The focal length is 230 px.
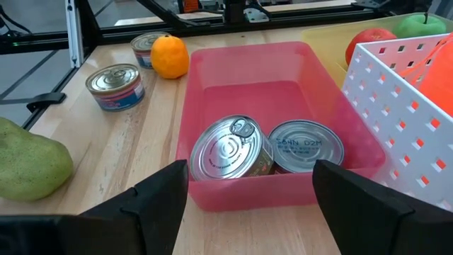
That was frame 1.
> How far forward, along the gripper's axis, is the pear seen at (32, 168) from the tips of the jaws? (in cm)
11.3 cm more.
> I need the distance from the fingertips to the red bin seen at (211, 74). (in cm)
Roughly 31.1 cm.
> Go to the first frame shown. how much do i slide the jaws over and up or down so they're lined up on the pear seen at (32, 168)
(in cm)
Translate 21.9 cm left and 7.0 cm down.
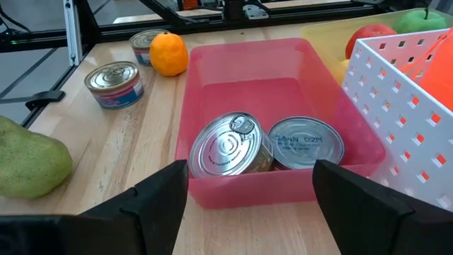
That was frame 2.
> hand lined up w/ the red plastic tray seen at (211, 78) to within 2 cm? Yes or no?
No.
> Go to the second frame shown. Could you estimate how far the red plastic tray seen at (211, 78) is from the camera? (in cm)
40.2 cm.
